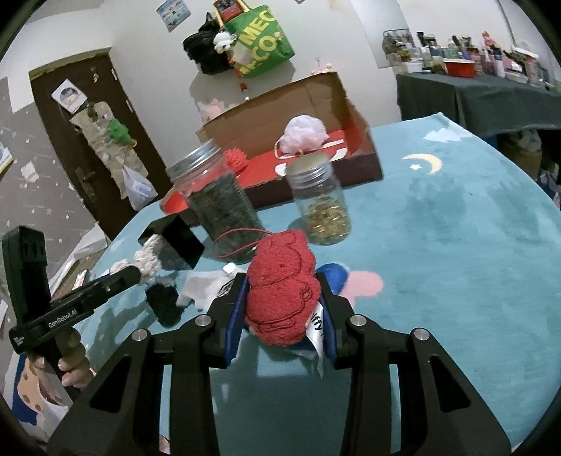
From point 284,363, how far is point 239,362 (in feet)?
0.122

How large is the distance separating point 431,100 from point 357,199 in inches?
31.55

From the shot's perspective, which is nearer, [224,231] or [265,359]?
[265,359]

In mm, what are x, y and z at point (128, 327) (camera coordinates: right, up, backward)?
(-201, -139, -213)

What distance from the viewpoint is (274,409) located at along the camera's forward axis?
10.0 cm

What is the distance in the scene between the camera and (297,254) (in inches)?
4.43

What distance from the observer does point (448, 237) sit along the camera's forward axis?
5.55 inches

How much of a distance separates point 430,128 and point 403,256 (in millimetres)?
317

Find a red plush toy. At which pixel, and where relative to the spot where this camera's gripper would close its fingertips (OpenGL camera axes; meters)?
[282,284], offset (0.001, 0.007, 0.028)

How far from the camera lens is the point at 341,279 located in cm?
15.1

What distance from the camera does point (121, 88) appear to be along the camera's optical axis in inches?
45.65

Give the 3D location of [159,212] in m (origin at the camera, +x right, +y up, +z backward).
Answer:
(-0.339, 0.032, -0.547)

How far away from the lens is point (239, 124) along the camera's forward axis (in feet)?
1.572

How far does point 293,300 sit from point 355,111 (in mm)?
283

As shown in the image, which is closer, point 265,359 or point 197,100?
point 265,359

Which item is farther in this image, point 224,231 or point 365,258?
point 224,231

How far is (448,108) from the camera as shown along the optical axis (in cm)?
49.6

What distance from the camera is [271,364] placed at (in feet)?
0.424
